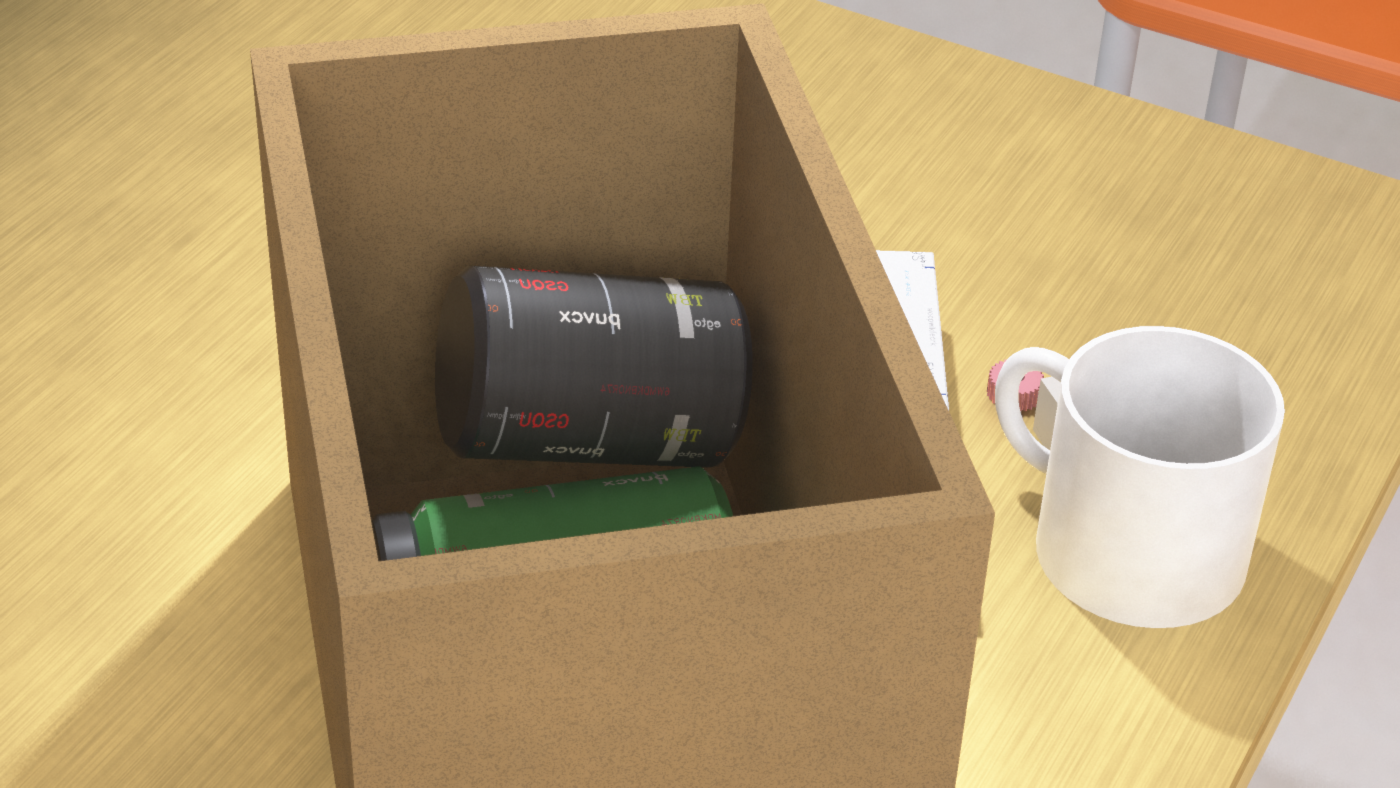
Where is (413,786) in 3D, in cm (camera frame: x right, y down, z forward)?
(-9.0, 12.3, 80.5)

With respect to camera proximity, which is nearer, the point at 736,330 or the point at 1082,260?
the point at 736,330

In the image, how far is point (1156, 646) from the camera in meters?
1.051

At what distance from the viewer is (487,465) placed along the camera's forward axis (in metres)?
1.112

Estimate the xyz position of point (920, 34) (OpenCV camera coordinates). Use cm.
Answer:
(12.1, -19.7, 140.7)

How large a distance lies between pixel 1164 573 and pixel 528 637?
0.358 metres

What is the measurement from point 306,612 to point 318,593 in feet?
0.446

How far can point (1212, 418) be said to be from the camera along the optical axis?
1.087m

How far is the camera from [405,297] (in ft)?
3.424

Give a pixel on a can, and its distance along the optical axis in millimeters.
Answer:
(591, 368), 964 millimeters

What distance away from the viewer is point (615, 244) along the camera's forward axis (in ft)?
3.445

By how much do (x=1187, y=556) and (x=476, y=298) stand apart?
30.7 centimetres

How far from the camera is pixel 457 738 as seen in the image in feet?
2.608

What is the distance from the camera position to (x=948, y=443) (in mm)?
808

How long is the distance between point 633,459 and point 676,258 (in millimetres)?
107

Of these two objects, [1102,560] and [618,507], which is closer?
[618,507]

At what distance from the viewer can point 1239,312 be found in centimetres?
122.5

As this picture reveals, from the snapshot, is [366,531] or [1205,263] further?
[1205,263]
